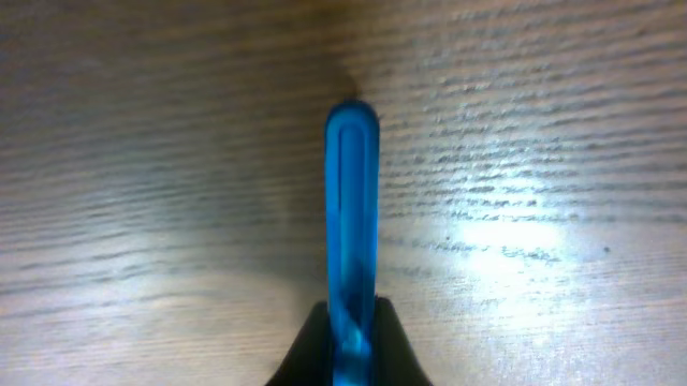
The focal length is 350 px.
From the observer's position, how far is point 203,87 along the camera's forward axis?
7.4cm

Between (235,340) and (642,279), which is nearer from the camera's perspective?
(642,279)

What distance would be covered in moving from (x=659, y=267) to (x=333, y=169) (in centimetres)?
9.5

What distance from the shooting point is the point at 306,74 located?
0.072 metres

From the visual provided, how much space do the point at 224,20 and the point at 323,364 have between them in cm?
6.8

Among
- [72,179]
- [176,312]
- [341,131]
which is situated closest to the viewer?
[341,131]

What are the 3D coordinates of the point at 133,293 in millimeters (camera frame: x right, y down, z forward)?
(-64, 32, 108)

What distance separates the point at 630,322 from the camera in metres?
0.104

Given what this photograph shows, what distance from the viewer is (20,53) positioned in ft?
0.236

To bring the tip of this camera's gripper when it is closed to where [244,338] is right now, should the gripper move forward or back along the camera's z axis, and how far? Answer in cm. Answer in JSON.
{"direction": "forward", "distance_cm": 2.2}

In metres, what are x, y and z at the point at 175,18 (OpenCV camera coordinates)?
(-0.032, -0.034, 0.067)

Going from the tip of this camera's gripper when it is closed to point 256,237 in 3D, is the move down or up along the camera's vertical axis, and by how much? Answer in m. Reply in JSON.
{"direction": "up", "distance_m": 0.022}

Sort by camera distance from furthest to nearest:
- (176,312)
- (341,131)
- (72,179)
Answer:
1. (176,312)
2. (72,179)
3. (341,131)

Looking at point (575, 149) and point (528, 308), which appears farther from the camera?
point (528, 308)

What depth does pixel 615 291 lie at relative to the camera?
9.8 centimetres

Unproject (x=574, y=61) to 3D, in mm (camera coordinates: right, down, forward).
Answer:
(46, -26, 68)

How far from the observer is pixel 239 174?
0.276 feet

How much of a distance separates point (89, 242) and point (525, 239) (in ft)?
0.392

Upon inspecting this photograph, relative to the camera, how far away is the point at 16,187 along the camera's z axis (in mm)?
89

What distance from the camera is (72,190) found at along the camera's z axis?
0.089 metres

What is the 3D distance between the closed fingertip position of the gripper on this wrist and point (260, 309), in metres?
0.028

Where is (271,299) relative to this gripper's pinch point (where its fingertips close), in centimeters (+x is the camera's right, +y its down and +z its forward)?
(-2.1, -0.2, 1.1)

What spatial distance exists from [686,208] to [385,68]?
3.20 inches

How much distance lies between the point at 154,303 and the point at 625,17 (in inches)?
5.45

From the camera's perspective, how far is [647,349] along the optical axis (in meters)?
0.110

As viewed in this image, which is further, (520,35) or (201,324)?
(201,324)
